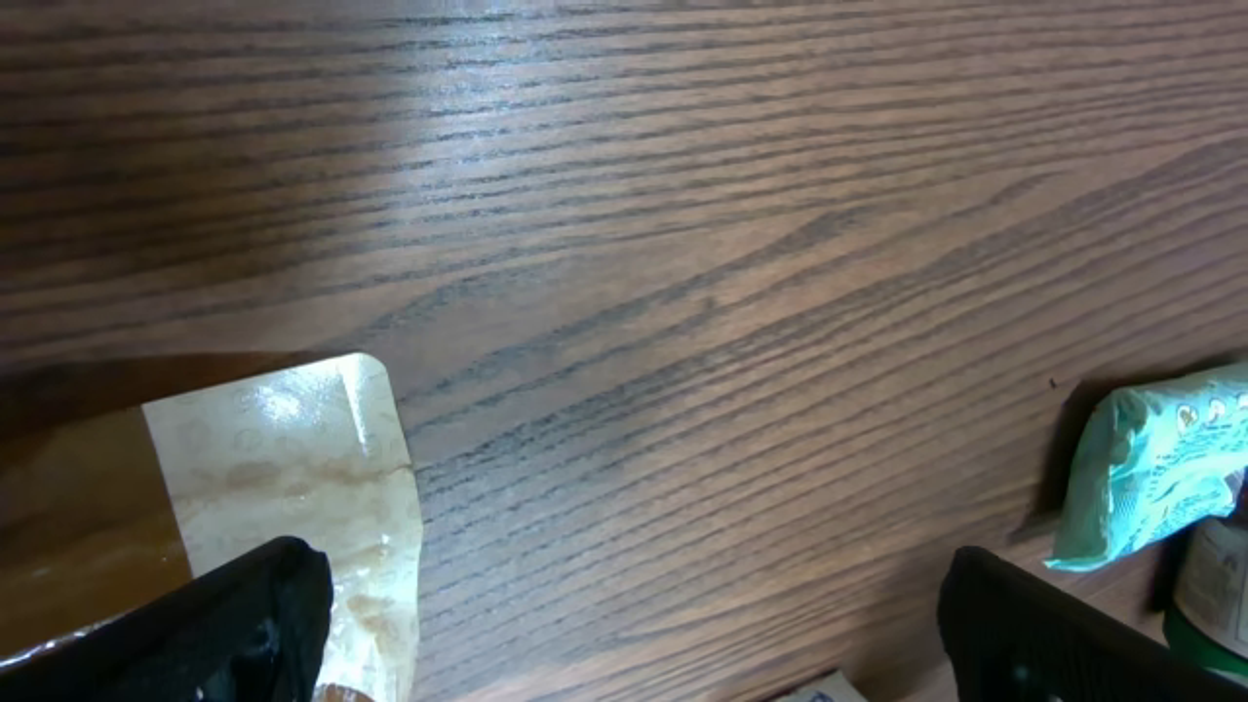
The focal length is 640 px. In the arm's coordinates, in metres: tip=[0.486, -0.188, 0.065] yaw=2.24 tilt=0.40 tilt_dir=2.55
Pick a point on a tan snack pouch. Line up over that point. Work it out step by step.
Tan snack pouch: pixel (293, 468)
Where the gripper would land: (516, 402)
Gap right in the picture ≈ -0.049 m
Gap up in the picture ≈ -0.003 m
Picture right, in the arm's axes = (cos(yaw), sin(yaw)) = (cos(2.24), sin(2.24)) = (-0.620, 0.784)
Picture up, in the arm's axes = (-sin(yaw), cos(yaw)) = (-0.784, -0.620)
Move = gap right × picture right + gap up × picture up = -0.049 × (-0.620, 0.784) + (-0.003) × (-0.784, -0.620) = (0.033, -0.037) m
Target = tip + move = (0.486, -0.188) + (0.033, -0.037) = (0.519, -0.225) m
Distance to move = √(0.033² + (-0.037)²) = 0.050 m
Lined up before the move (within 0.02 m)? 0.050 ≥ 0.02, so no
